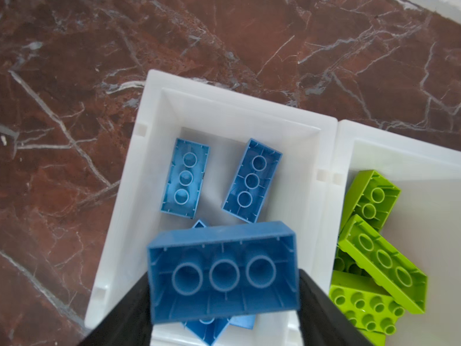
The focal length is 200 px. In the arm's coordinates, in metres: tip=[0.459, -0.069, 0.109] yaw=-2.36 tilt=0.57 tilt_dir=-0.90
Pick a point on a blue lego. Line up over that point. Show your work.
Blue lego: pixel (223, 269)
Spot straight below the gripper: (223, 283)
Gap right in the picture ≈ 0.001 m
Gap up in the picture ≈ 0.008 m
Picture right, in the arm's axes = (cos(yaw), sin(yaw)) = (cos(-2.36), sin(-2.36)) = (-0.710, -0.704)
Picture up, in the arm's axes = (-sin(yaw), cos(yaw)) = (0.704, -0.710)
Move = gap right × picture right + gap up × picture up = 0.001 × (-0.710, -0.704) + 0.008 × (0.704, -0.710) = (0.005, -0.006) m
Target = tip + move = (0.459, -0.069) + (0.005, -0.006) = (0.464, -0.075) m
Length of the move = √(0.005² + (-0.006)²) = 0.008 m
Lined up before the move (within 0.02 m)? 0.008 < 0.02, so yes
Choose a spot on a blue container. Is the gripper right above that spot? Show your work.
Blue container: pixel (140, 165)
Spot straight below the gripper: (223, 283)
Gap right in the picture ≈ -0.046 m
Gap up in the picture ≈ 0.056 m
Picture right, in the arm's axes = (cos(yaw), sin(yaw)) = (cos(-2.36), sin(-2.36)) = (-0.710, -0.704)
Picture up, in the arm's axes = (-sin(yaw), cos(yaw)) = (0.704, -0.710)
Move = gap right × picture right + gap up × picture up = -0.046 × (-0.710, -0.704) + 0.056 × (0.704, -0.710) = (0.072, -0.007) m
Target = tip + move = (0.459, -0.069) + (0.072, -0.007) = (0.531, -0.076) m
Length of the move = √(0.072² + (-0.007)²) = 0.072 m
Lined up (within 0.02 m)? 0.072 ≥ 0.02, so no
